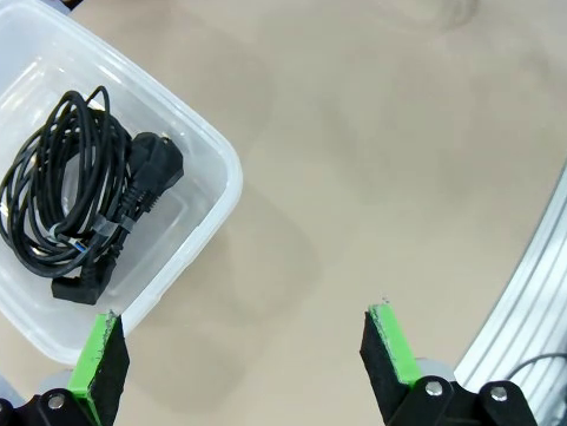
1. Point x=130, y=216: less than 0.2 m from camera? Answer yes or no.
no
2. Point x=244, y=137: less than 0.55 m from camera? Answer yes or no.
yes
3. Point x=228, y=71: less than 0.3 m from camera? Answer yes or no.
no
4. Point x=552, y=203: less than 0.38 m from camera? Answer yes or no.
no
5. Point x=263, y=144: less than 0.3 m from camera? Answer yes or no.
no
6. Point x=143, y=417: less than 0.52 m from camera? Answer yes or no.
yes
